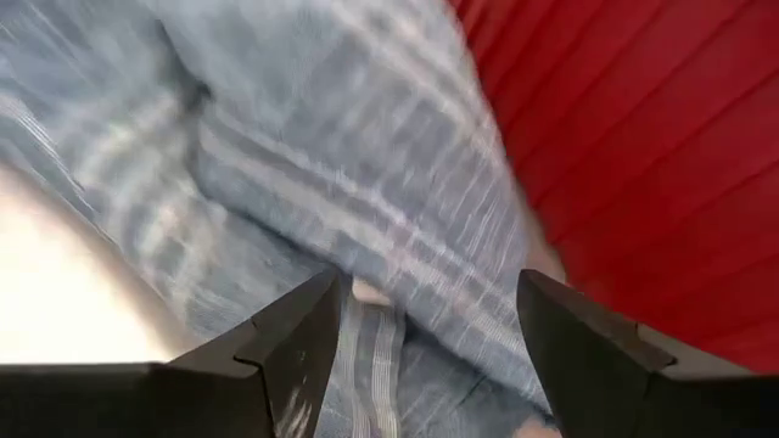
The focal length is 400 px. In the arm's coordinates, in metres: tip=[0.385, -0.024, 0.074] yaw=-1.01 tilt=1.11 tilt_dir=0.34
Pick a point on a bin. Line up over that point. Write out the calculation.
Bin: pixel (633, 145)
Where the gripper would land: (342, 374)
Offset right in the image: about 0.118 m
Offset up in the image: about 0.107 m
Image right, in the arm's axes = (cos(yaw), sin(yaw)) = (cos(-1.01), sin(-1.01)) = (0.532, -0.847)
Image up, in the arm's axes = (-sin(yaw), cos(yaw)) = (0.847, 0.532)
Move = offset right * image right + offset up * image up = 0.118 * (0.532, -0.847) + 0.107 * (0.847, 0.532) = (0.153, -0.043) m
Goal = tip + move = (0.385, -0.024) + (0.153, -0.043) = (0.538, -0.067) m
Length of the move = sqrt(0.153^2 + (-0.043)^2) = 0.159 m
Already lined up (within 0.02 m)? 0.159 >= 0.02, so no
